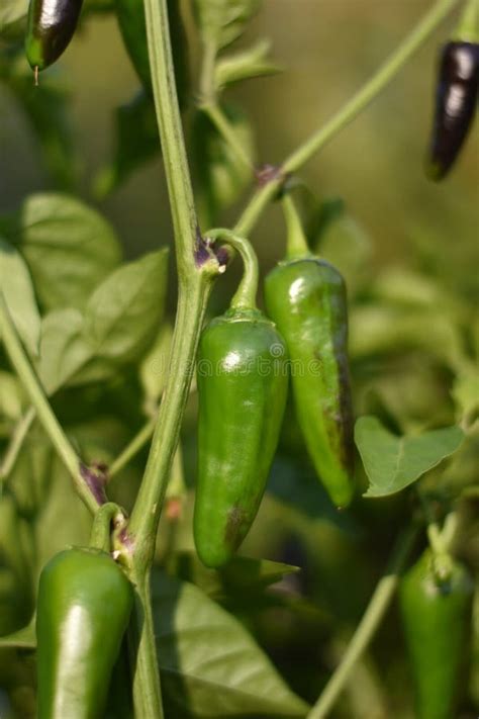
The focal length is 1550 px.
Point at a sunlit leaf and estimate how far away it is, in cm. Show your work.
Pixel: (400, 454)
Edges: (362, 459), (460, 444)
Span in pixels = √((460 − 362)² + (459 − 444)²) = 99 px
Real span ≈ 2.6 cm
Distance = focal length × real span ÷ span in pixels = 1550 × 2.6 ÷ 99 = 40.7 cm
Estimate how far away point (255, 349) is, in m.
0.388
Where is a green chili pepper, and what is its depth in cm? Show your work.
Pixel: (236, 423)
Edges: (218, 565), (243, 250)
Span in pixels = √((243 − 218)² + (565 − 250)²) = 316 px
Real span ≈ 8.0 cm
Distance = focal length × real span ÷ span in pixels = 1550 × 8.0 ÷ 316 = 39.2 cm
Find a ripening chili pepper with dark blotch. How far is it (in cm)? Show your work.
Pixel: (316, 354)
Edges: (286, 196), (341, 506)
Span in pixels = √((341 − 286)² + (506 − 196)²) = 315 px
Real span ≈ 8.4 cm
Distance = focal length × real span ÷ span in pixels = 1550 × 8.4 ÷ 315 = 41.3 cm
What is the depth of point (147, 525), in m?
0.371
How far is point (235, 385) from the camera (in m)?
0.389
